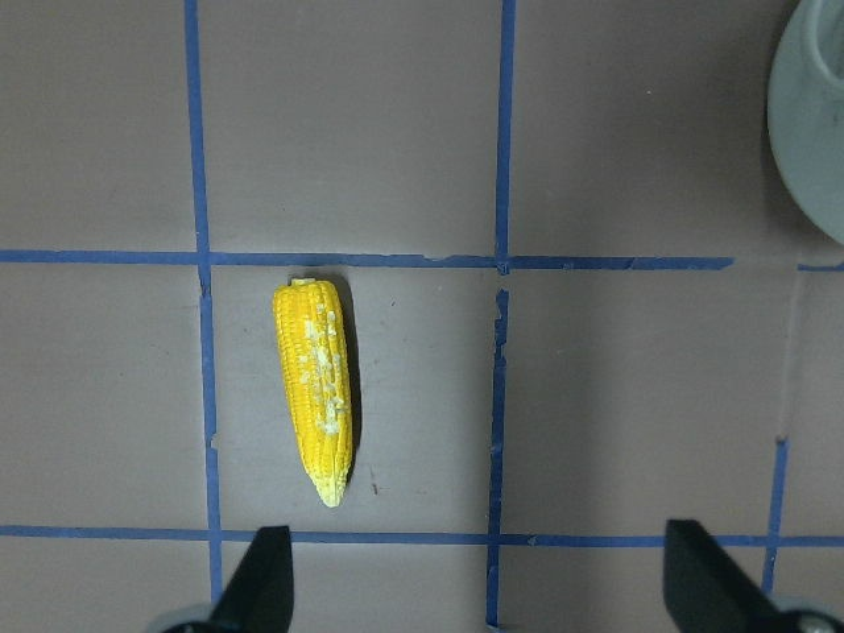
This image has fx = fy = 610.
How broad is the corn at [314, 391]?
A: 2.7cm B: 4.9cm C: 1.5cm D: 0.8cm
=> B
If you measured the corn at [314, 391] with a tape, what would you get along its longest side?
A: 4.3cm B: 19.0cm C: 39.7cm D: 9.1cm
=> B
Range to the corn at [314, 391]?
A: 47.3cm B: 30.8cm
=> A
